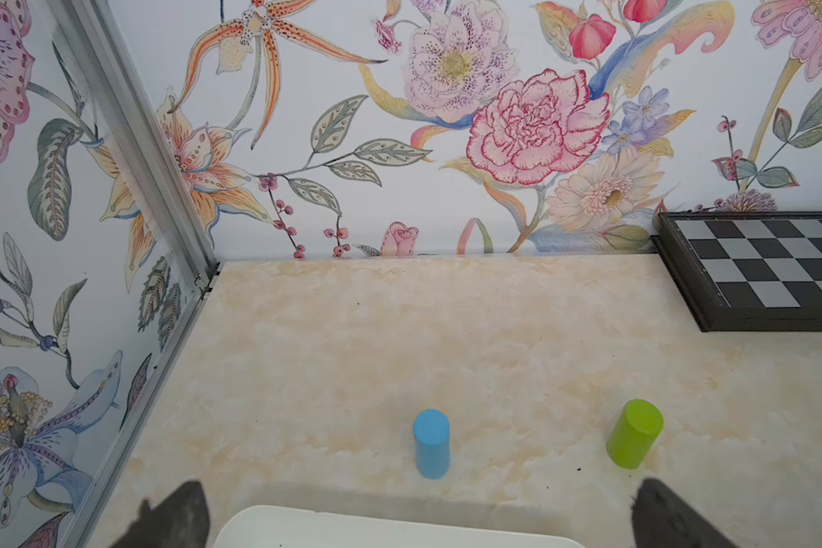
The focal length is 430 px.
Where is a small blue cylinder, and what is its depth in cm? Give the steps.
Position in the image: (431, 426)
Edge pixels: (430, 409), (434, 478)
Apparent size = sqrt((434 - 430)^2 + (478 - 409)^2) = 69 px
True size ≈ 6.0 cm
Depth = focal length * true size / apparent size = 430 * 6.0 / 69 = 37.4 cm
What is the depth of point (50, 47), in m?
0.390
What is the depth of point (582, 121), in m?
0.493
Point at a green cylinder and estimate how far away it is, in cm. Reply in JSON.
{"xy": [637, 429], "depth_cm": 34.0}
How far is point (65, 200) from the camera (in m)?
0.405
